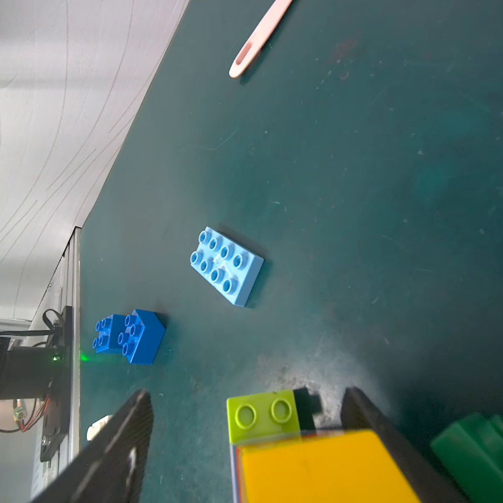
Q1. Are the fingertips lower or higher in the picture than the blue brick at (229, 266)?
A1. In the picture, the fingertips appear lower than the blue brick at (229, 266).

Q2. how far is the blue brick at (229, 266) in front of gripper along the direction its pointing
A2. 100 millimeters ahead.

